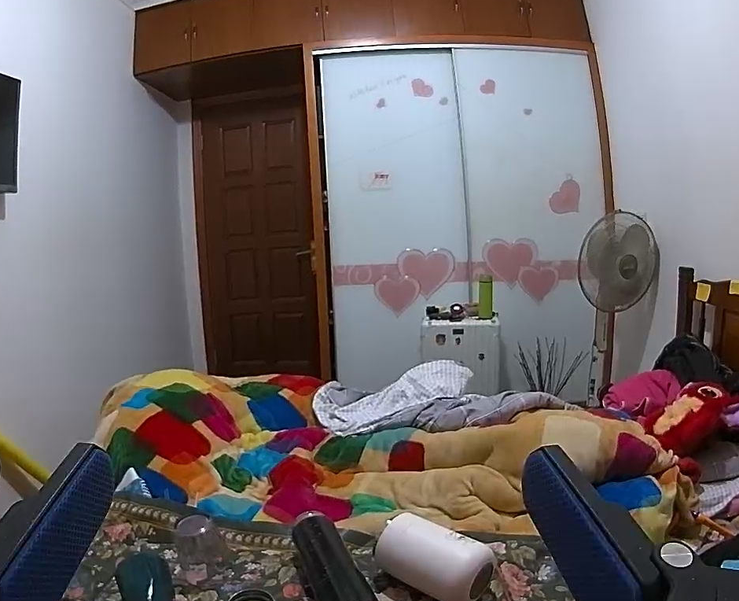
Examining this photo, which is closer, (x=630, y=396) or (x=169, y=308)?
(x=630, y=396)

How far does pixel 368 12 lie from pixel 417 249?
4.089ft

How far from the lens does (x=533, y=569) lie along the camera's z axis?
0.567 meters

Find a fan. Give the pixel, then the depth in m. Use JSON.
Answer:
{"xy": [618, 265], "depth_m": 1.771}

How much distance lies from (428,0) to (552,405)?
2078 mm

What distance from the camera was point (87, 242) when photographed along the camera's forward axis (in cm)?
190.4

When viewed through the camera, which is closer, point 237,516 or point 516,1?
point 237,516

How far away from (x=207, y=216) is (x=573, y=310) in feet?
7.330

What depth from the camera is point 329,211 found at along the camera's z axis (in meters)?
2.350

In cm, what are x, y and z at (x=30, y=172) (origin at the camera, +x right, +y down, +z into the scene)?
(-127.6, -50.6, 148.1)

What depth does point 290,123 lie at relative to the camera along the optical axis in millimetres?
2866

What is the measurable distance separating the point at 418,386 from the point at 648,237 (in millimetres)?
1247

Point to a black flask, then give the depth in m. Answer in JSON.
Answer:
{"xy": [335, 572], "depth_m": 0.474}

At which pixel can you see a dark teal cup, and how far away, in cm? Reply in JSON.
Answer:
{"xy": [145, 589], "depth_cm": 42.9}

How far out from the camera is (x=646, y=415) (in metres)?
1.186

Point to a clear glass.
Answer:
[196, 540]

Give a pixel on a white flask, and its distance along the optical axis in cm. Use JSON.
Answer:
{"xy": [435, 559], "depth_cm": 47.5}

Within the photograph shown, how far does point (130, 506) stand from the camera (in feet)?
2.529

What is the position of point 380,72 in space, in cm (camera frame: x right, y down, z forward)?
(7.6, -113.6, 225.0)

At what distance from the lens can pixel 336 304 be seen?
94.56 inches

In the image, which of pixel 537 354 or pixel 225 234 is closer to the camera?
pixel 537 354

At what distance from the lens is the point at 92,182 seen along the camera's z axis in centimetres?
192.8
